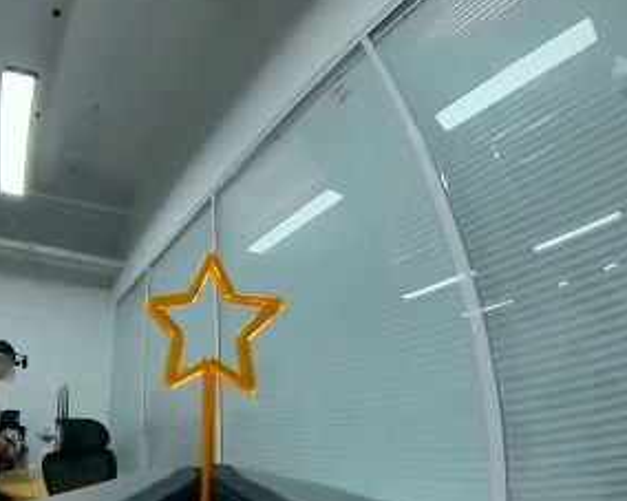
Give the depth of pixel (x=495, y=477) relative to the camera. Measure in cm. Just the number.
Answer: 61.4
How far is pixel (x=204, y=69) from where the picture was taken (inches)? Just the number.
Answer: 96.5
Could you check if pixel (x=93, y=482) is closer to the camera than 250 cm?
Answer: yes
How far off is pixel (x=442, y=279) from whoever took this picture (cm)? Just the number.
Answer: 85.8
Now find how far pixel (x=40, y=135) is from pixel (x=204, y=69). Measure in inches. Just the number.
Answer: 68.1
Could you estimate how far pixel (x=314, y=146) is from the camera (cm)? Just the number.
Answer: 134.3
